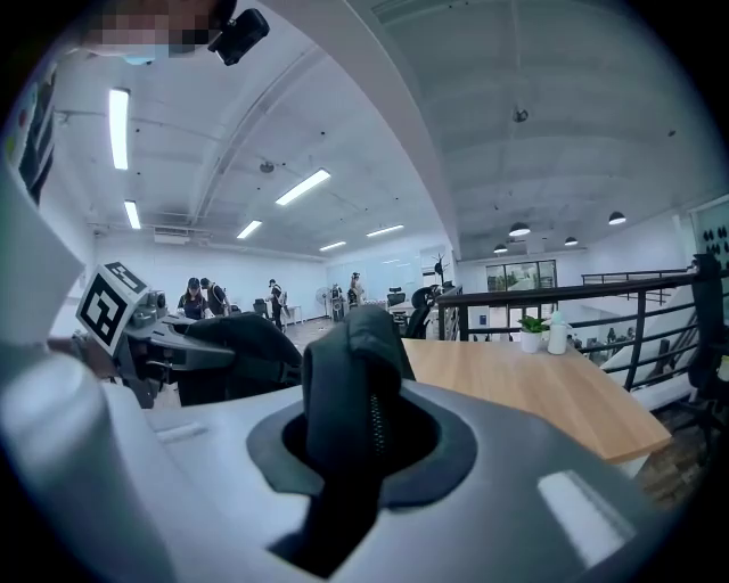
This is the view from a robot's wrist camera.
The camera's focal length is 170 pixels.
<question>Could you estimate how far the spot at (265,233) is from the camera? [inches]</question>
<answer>About 214.6 in</answer>
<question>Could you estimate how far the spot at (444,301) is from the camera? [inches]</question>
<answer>About 43.3 in</answer>
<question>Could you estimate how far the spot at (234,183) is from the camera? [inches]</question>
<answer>About 113.4 in</answer>
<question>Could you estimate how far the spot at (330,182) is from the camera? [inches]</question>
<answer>About 142.4 in</answer>
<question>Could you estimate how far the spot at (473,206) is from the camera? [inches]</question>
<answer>About 176.8 in</answer>
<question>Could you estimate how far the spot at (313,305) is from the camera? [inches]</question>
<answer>About 272.2 in</answer>
